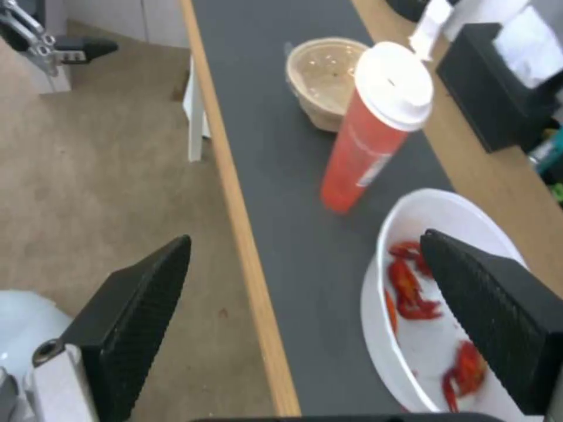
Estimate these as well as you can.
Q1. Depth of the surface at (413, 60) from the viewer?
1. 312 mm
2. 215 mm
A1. 1

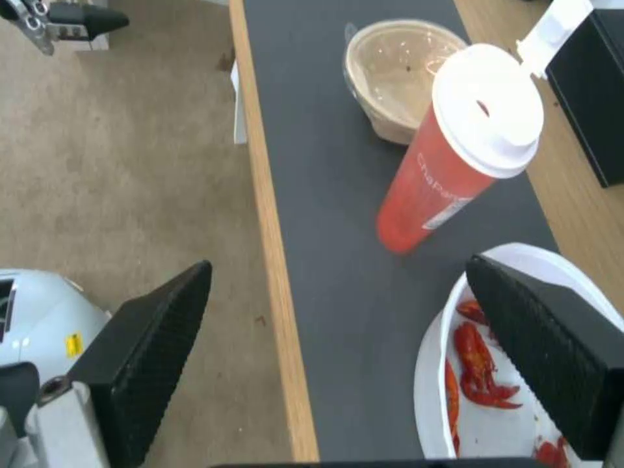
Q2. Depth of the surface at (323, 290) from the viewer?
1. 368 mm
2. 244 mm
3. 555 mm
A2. 1

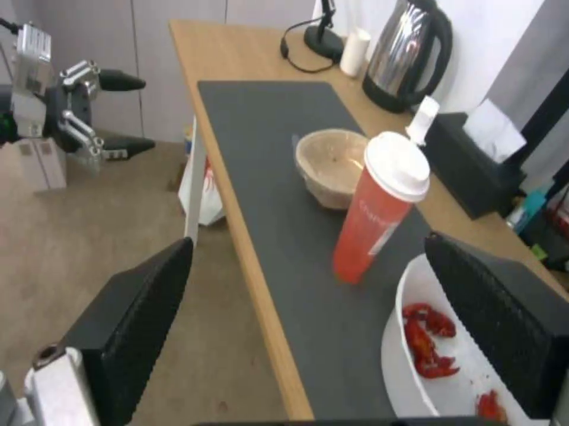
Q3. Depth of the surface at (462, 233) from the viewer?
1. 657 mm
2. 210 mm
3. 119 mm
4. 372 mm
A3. 1

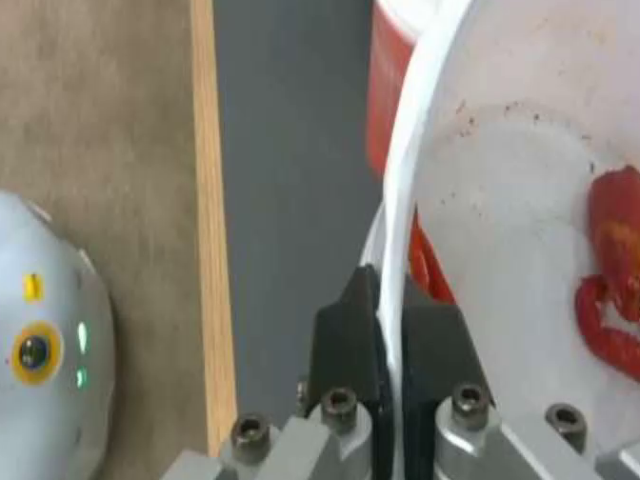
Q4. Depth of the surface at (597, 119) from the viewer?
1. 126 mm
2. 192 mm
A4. 2

